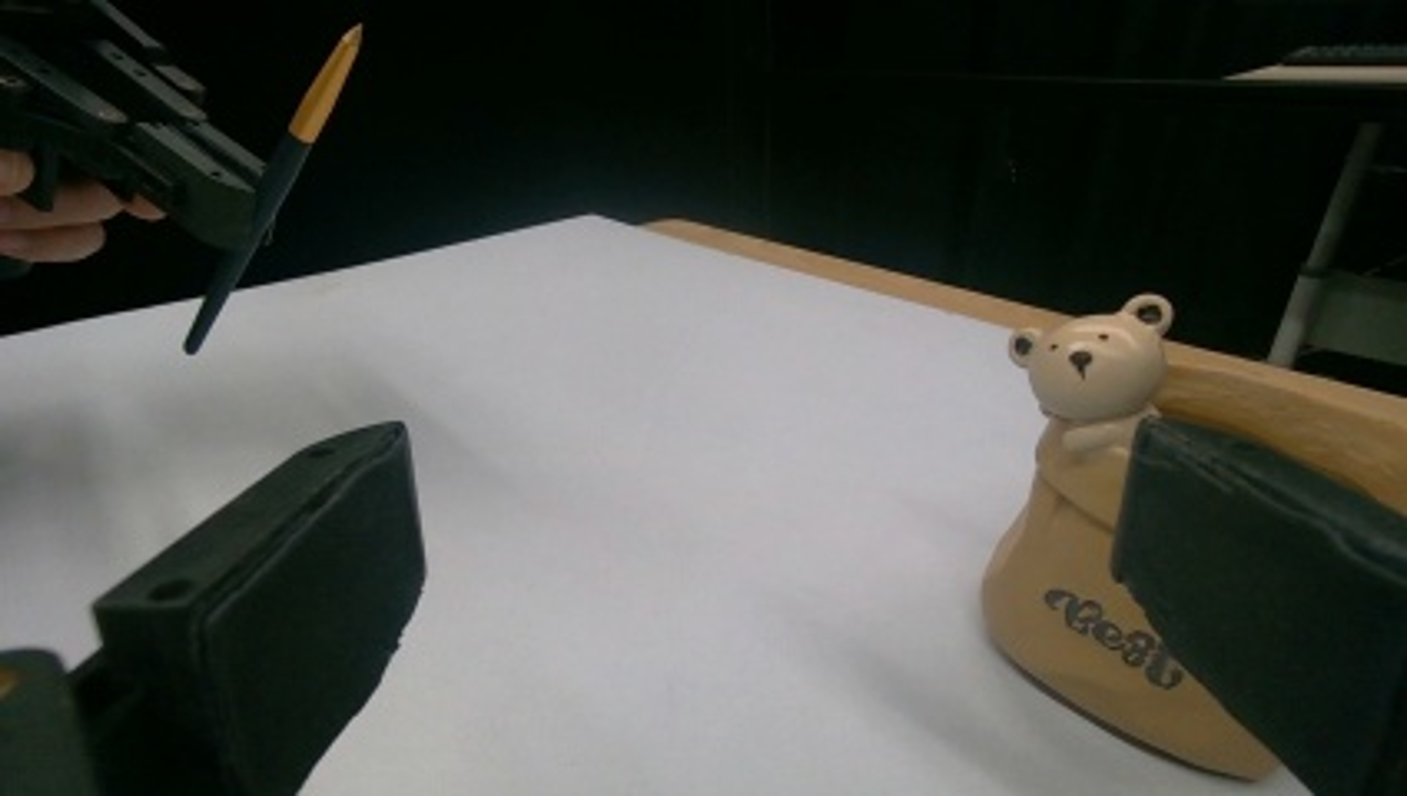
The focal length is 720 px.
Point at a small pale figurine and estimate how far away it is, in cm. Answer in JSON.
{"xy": [1066, 621], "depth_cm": 18.0}
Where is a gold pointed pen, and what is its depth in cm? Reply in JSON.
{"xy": [320, 101], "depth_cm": 21.6}
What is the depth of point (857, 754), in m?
0.183
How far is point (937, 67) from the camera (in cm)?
141.0
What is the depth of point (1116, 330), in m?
0.159
